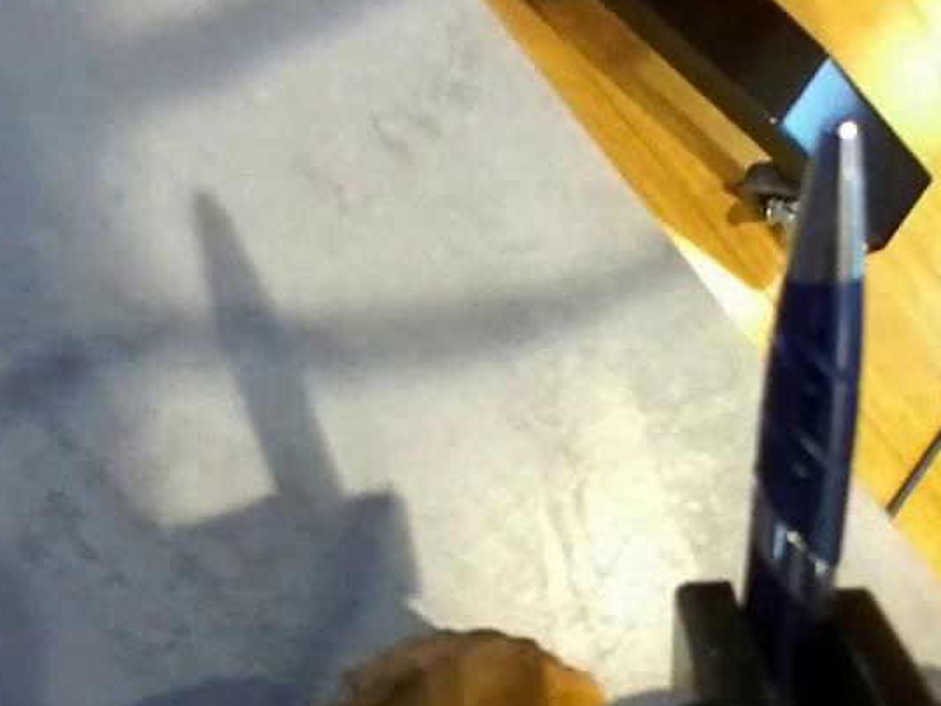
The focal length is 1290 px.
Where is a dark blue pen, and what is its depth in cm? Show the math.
Pixel: (812, 358)
Edges: (765, 386), (859, 395)
Apparent size = √((859 − 765)² + (395 − 386)²) = 94 px
True size ≈ 1.1 cm
Depth = focal length × true size / apparent size = 1290 × 1.1 / 94 = 15.1 cm
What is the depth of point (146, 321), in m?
0.249
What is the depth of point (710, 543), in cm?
28.5
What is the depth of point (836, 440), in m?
0.152
